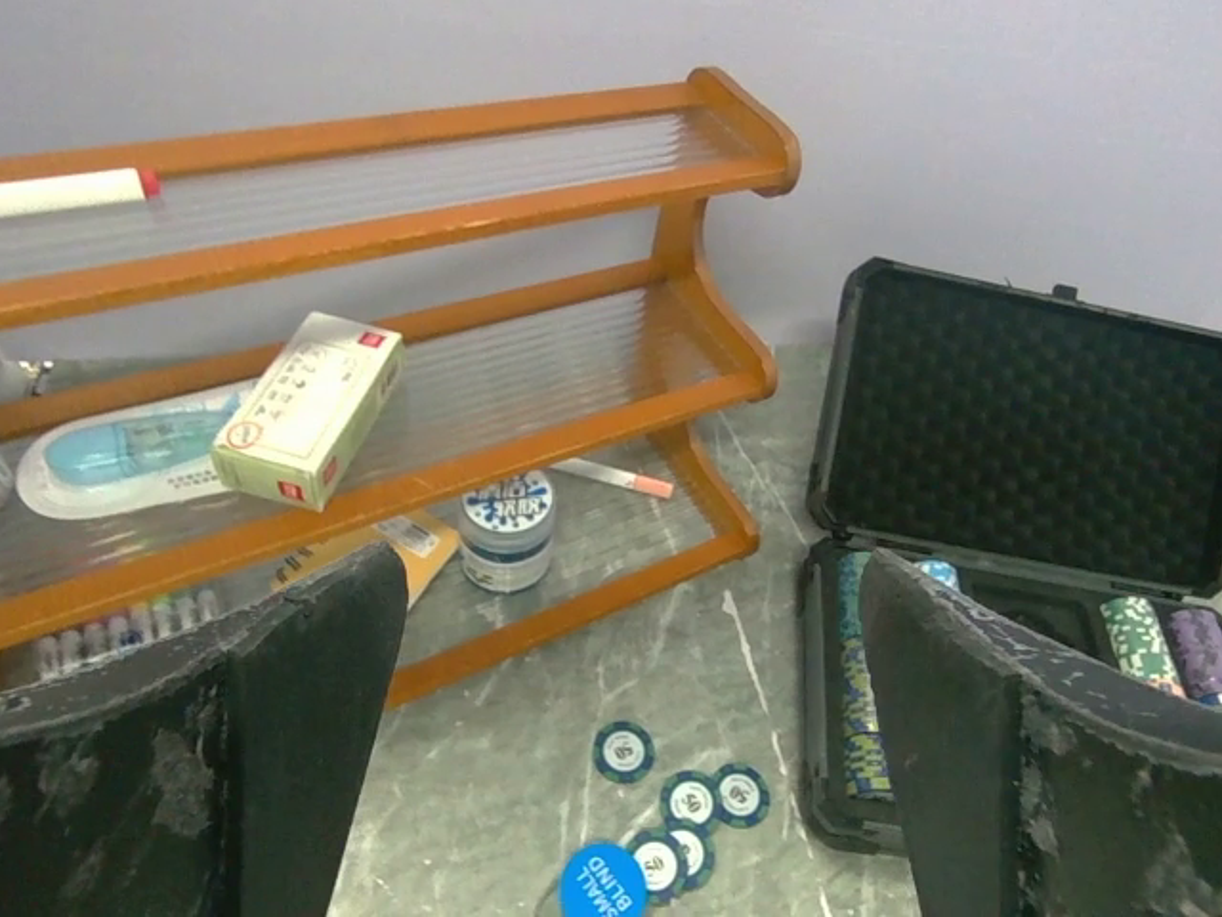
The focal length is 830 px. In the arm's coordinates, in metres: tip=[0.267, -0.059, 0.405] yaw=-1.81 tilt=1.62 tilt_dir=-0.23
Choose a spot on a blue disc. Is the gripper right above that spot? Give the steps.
Blue disc: at (621, 749)
Going straight down, the gripper lands: below the picture
Error right in the picture ≈ 0.053 m
Error up in the picture ≈ 0.132 m
Picture right, in the arm's axes = (cos(yaw), sin(yaw)) = (cos(-1.81), sin(-1.81)) = (-0.237, -0.972)
Picture up, in the arm's axes = (-sin(yaw), cos(yaw)) = (0.972, -0.237)
Move = error right × picture right + error up × picture up = 0.053 × (-0.237, -0.972) + 0.132 × (0.972, -0.237) = (0.116, -0.083) m
New position = tip + move = (0.267, -0.059) + (0.116, -0.083) = (0.383, -0.142) m
Length of the move = √(0.116² + (-0.083)²) = 0.143 m
Lined up (within 0.02 m)? 0.143 ≥ 0.02, so no
